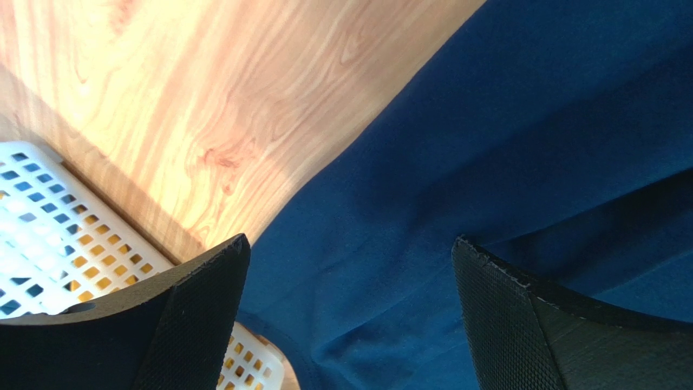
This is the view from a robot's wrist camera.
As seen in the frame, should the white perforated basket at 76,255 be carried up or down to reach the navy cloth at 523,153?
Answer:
Up
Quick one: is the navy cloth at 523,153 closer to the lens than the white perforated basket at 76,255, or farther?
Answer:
Closer
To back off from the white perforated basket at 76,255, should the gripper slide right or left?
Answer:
Right
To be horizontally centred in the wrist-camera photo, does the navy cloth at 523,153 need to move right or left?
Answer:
Left
